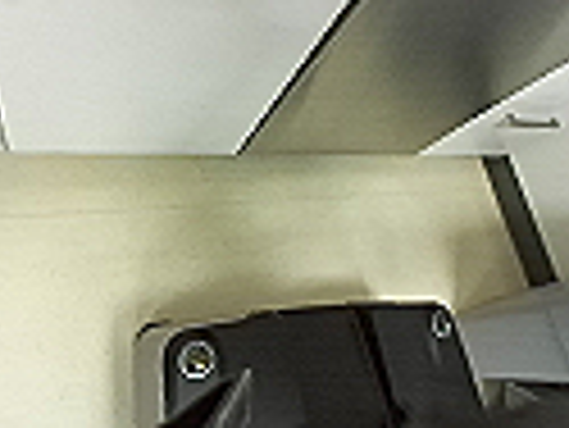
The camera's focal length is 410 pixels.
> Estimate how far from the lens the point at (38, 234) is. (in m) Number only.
0.89
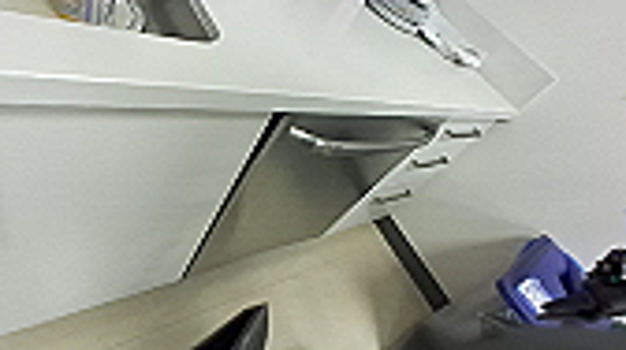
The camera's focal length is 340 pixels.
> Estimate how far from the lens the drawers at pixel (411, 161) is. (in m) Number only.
1.23
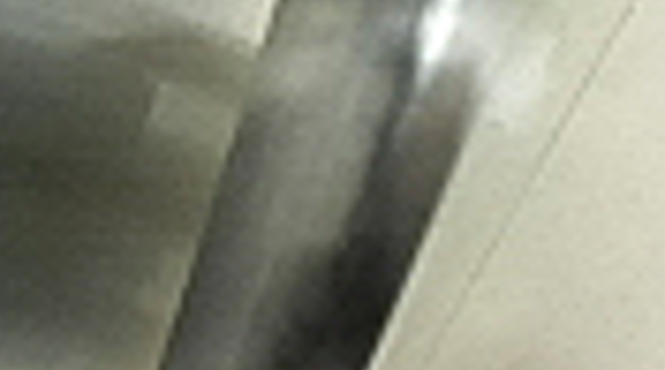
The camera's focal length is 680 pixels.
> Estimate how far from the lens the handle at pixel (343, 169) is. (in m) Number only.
0.13
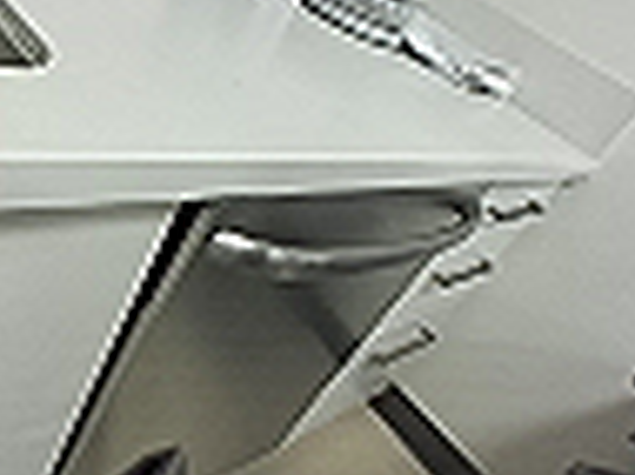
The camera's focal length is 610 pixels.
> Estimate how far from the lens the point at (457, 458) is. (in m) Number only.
1.63
